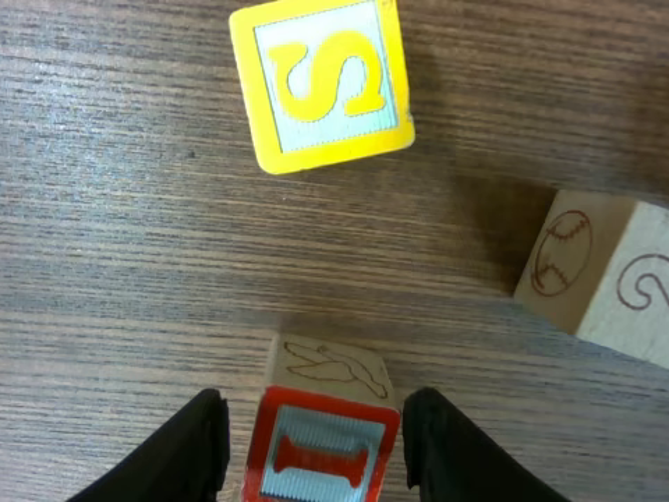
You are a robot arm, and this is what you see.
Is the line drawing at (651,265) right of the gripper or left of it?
right
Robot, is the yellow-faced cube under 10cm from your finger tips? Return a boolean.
true
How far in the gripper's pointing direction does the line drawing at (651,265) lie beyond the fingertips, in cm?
1.0
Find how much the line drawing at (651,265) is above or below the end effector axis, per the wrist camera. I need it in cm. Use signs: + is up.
3.0
